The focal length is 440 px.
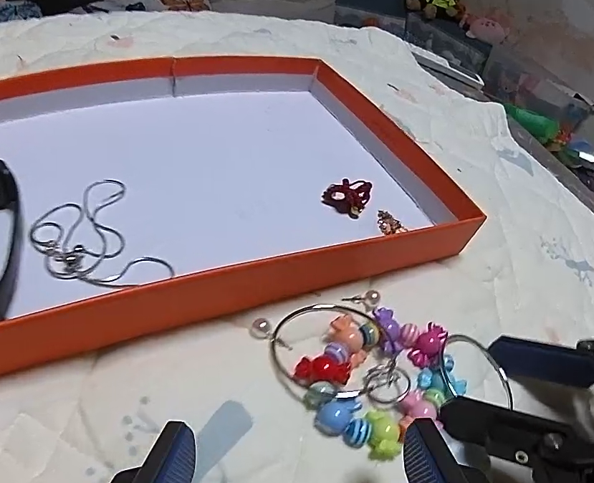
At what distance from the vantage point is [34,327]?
0.449 ft

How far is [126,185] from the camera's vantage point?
242mm

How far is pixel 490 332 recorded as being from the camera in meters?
0.24

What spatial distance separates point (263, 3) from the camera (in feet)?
5.79

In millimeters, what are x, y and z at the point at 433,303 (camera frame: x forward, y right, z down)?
(239, 77, 33)

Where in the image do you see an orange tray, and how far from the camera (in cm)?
(170, 295), 16.4 cm

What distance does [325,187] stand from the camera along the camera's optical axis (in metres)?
0.29

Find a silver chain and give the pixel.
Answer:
[91,238]

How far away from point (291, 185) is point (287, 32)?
35.7cm

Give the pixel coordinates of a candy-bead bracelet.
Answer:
(372, 382)

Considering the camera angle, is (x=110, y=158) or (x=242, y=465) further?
(x=110, y=158)

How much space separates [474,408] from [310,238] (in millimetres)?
128

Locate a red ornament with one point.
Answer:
(347,195)

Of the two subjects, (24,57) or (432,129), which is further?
(432,129)

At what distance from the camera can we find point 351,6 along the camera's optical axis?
206.3cm

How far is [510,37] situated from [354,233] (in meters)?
2.31

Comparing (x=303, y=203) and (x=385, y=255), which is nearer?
(x=385, y=255)

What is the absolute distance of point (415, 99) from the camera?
1.567ft

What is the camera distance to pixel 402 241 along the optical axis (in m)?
0.22

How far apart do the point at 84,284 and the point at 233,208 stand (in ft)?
0.31

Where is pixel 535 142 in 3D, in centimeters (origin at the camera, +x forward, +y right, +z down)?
(58.5, 35.3, -16.0)
